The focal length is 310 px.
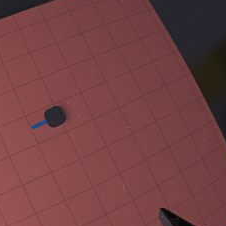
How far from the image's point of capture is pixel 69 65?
0.450m

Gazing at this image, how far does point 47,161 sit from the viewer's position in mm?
412

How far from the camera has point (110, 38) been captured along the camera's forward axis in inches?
18.77

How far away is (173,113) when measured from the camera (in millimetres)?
475

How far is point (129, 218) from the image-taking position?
16.68 inches

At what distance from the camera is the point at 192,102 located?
48.8cm

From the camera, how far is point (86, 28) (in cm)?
47.0
